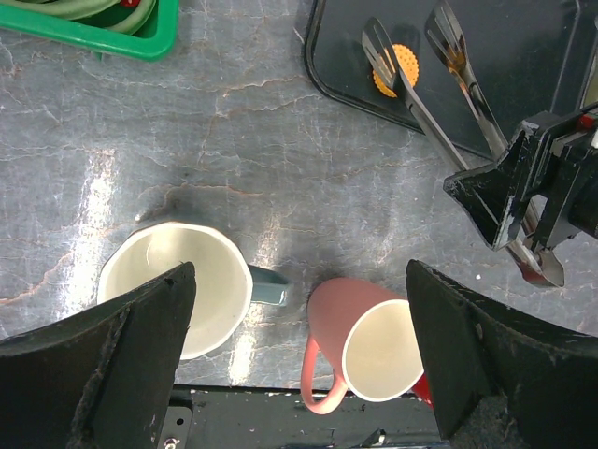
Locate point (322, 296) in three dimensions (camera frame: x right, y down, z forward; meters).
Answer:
(0.017, 0.065, 0.336)

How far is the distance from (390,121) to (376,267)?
148mm

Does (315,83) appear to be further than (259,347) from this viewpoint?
No

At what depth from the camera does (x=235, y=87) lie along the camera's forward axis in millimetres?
311

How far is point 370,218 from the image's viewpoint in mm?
375

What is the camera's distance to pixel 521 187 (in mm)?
224

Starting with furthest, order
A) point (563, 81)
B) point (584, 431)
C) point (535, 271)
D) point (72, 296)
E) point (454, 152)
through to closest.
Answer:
point (563, 81) → point (454, 152) → point (72, 296) → point (535, 271) → point (584, 431)

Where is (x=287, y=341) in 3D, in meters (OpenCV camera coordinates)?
(-0.017, 0.115, 0.361)

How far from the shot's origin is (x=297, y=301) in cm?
35.9

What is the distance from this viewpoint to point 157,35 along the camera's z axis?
230mm

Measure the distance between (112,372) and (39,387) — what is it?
2.4 cm

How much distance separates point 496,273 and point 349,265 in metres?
0.206

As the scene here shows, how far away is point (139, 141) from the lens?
0.291 meters

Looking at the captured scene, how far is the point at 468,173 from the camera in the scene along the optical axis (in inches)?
11.17

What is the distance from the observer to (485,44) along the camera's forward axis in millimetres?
397

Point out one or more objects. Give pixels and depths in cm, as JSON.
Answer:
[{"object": "whitish mug", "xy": [218, 290], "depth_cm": 24.5}, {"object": "pink mug", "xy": [369, 341], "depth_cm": 32.7}]

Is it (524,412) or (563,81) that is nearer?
(524,412)

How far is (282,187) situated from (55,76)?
19.3 cm
